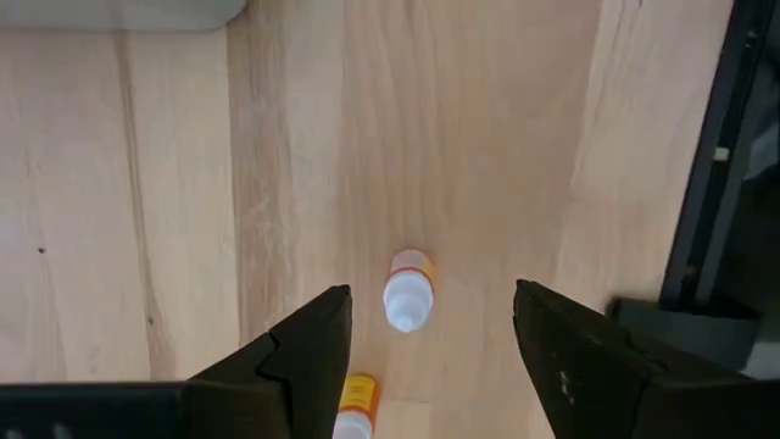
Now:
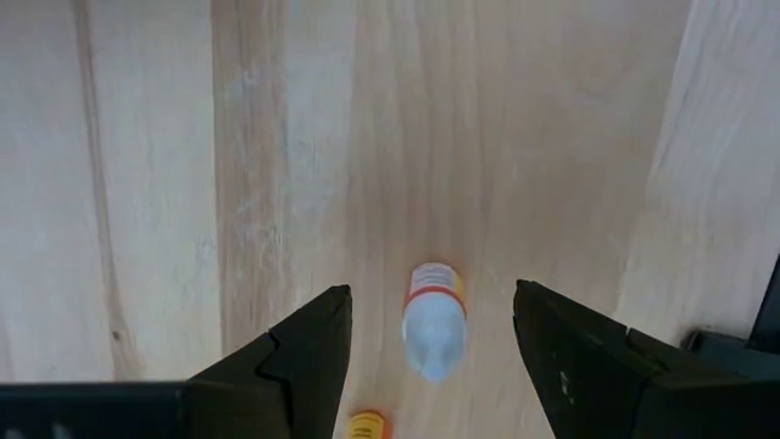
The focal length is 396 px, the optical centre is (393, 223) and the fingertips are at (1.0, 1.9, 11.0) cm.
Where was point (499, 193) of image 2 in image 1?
[458, 192]
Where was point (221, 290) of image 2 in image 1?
[238, 279]
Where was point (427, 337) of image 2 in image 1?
[402, 303]
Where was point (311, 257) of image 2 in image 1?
[311, 248]
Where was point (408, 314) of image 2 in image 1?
[388, 288]
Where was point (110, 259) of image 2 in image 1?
[145, 256]
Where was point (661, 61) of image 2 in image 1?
[575, 88]
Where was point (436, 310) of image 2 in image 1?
[410, 285]
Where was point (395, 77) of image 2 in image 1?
[374, 104]
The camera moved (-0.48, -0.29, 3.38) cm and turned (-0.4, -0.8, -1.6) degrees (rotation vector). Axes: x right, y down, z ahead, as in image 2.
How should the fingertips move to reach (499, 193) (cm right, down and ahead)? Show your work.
Same point in image 1: (458, 192)
Lens distortion: small
Corrected for the turn = (458, 192) rotated by (0.4, 0.8, 1.6) degrees = (465, 191)
Disparity in x = 465 − 499 = -34 px
Pixels from centre = 465 − 393 = 72 px
Depth = (focal length × move right − pixels from centre × move ahead) / disparity = (396 × (-0.48) − 72 × 3.38) / (-34) = (-190.08 − 243.36) / (-34) = -433.44 / (-34) = 12.7 cm
Right of the camera = (x − centre x) × depth / focal length = (499 − 393) × 12.7 / 396 = 3.4 cm
Down from the camera = (y − centre y) × depth / focal length = (193 − 223) × 12.7 / 396 = -1.0 cm
From the fingertips = (right, down, depth) − fingertips = (3.4, -1.0, 12.7) − (1.0, 1.9, 11.0) = (2.4, -2.9, 1.7) cm
Between the fingers? no
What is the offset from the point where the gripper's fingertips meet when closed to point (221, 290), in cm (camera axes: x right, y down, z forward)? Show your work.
Same point in image 1: (238, 279)
Lens distortion: small
Corrected for the turn = (238, 279) rotated by (0.4, 0.8, 1.6) degrees = (243, 272)
Disparity in x = 243 − 221 = 22 px
Pixels from centre = 243 − 393 = -150 px
Depth = (focal length × move right − pixels from centre × move ahead) / disparity = (396 × (-0.48) − (-150) × 3.38) / 22 = (-190.08 − (-507)) / 22 = 316.92 / 22 = 14.4 cm
Right of the camera = (x − centre x) × depth / focal length = (221 − 393) × 14.4 / 396 = -6.3 cm
Down from the camera = (y − centre y) × depth / focal length = (290 − 223) × 14.4 / 396 = 2.4 cm
From the fingertips = (right, down, depth) − fingertips = (-6.3, 2.4, 14.4) − (1.0, 1.9, 11.0) = (-7.3, 0.5, 3.4) cm
Between the fingers? no
